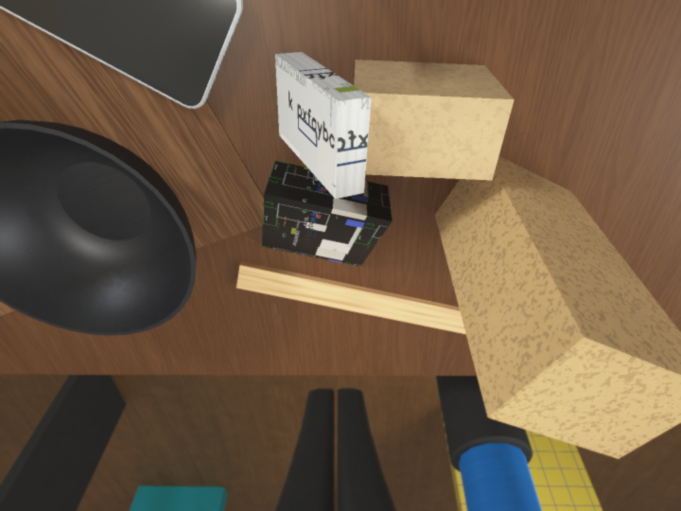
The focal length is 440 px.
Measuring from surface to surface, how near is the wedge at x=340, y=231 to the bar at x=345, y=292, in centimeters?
1.9 cm.

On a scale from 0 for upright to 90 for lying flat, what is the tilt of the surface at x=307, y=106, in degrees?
27°.

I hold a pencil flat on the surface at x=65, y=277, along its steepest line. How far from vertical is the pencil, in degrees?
34°.

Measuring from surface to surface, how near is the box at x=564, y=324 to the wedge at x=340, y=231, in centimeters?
4.0 cm.

